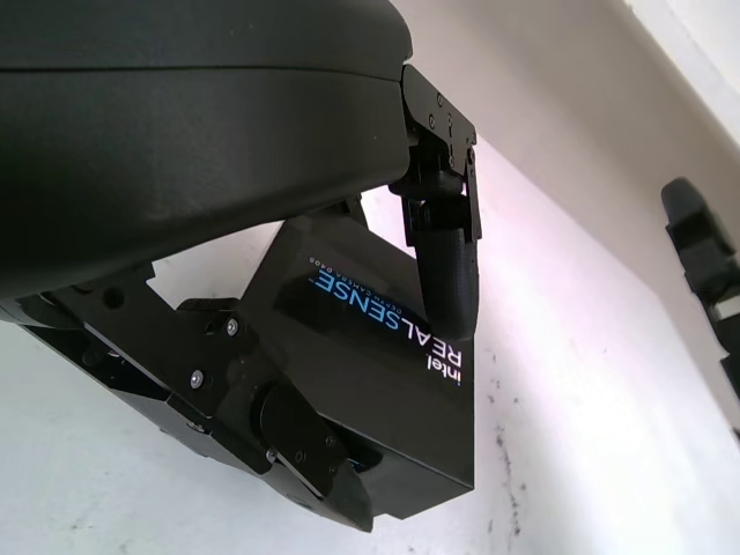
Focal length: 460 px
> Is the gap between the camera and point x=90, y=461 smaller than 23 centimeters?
yes
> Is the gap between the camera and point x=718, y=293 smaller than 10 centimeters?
no
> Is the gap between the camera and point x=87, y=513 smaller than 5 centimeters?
no
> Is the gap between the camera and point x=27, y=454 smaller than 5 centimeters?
no
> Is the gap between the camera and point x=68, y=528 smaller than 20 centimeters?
yes
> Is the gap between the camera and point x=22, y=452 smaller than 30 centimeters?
yes
